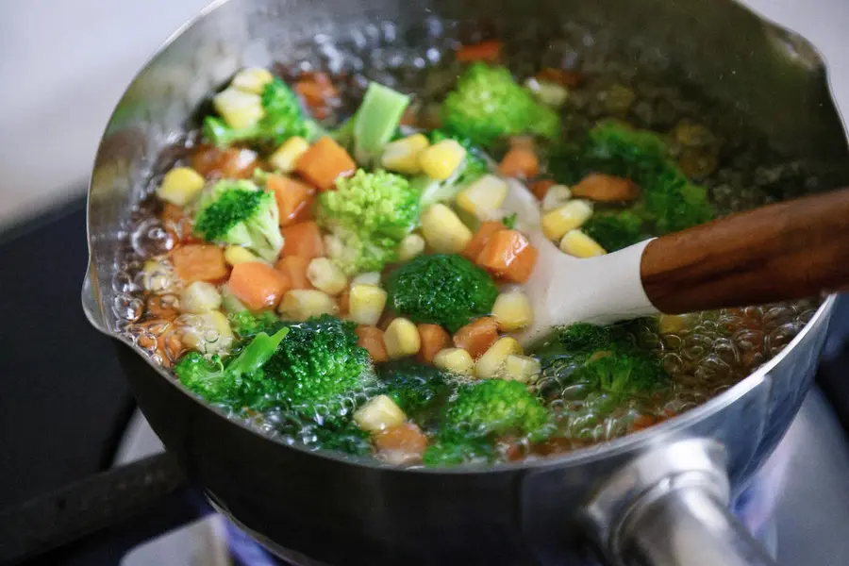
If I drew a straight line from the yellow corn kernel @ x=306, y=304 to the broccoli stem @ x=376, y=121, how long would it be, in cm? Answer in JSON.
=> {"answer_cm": 5.3}
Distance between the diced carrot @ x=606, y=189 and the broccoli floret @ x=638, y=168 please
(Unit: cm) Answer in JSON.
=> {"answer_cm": 1.0}
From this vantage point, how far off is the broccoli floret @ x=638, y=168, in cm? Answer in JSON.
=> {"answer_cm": 29.8}
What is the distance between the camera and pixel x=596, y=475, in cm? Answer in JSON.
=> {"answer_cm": 20.1}
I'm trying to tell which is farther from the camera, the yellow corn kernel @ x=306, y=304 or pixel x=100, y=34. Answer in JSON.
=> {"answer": "pixel x=100, y=34"}
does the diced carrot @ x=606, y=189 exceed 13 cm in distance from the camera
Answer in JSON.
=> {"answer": true}
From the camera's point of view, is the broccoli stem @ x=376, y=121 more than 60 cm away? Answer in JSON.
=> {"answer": false}
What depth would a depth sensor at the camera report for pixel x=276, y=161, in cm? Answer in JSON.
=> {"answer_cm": 29.7}
